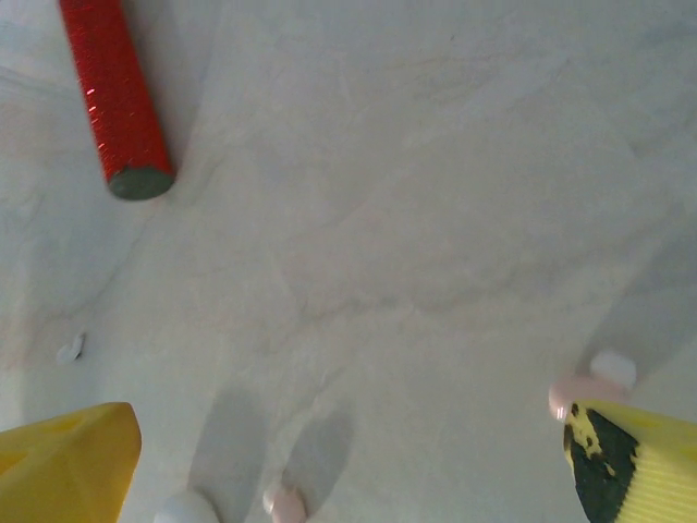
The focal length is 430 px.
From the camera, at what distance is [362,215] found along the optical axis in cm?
19.3

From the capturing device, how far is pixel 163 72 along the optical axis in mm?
286

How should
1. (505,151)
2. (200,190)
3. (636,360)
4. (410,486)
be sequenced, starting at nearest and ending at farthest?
(636,360) < (505,151) < (410,486) < (200,190)

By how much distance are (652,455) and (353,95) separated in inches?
6.86

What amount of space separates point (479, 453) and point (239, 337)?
0.454 feet

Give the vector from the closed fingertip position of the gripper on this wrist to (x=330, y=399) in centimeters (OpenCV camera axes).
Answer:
(-0.8, 2.9, 10.9)

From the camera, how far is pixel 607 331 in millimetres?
138

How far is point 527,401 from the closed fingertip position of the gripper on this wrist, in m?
0.09

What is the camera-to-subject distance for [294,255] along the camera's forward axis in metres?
0.22

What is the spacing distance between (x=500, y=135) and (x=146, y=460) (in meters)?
0.30

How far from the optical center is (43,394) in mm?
398

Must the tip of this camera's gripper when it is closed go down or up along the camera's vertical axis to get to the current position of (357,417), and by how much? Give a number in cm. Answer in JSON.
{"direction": "down", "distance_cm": 3.5}

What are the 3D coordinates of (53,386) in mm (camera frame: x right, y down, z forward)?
(-262, 112, 384)

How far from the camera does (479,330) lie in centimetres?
16.2

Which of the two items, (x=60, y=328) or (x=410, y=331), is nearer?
(x=410, y=331)

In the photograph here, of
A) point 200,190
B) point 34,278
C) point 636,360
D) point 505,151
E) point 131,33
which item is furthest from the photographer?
point 34,278

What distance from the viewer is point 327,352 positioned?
0.20m

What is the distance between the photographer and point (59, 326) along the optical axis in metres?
0.38

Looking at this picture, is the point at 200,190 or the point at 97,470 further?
the point at 200,190

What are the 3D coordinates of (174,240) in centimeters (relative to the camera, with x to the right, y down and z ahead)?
(-10.9, -1.5, 27.6)

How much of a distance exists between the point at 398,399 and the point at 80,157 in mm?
336

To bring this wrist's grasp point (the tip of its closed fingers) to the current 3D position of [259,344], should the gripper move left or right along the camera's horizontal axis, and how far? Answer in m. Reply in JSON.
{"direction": "left", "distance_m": 0.046}

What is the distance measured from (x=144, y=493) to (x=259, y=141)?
0.25 metres

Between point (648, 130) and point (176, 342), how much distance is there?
26.4cm

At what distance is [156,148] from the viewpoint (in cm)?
26.1

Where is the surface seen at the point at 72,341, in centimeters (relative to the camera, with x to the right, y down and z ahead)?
(-23.0, 6.7, 35.9)

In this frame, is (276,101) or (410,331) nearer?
(410,331)
